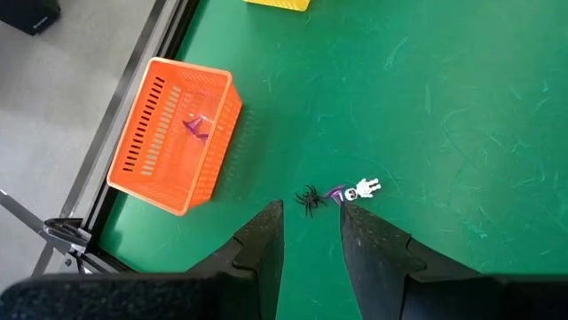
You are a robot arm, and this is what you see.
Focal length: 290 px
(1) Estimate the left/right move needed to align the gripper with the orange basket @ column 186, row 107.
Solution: Left: 0.137 metres
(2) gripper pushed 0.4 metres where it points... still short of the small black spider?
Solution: No
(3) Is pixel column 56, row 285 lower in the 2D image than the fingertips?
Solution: Yes
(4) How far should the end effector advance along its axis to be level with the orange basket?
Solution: 0.268 metres
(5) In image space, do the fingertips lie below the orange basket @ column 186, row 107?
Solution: Yes
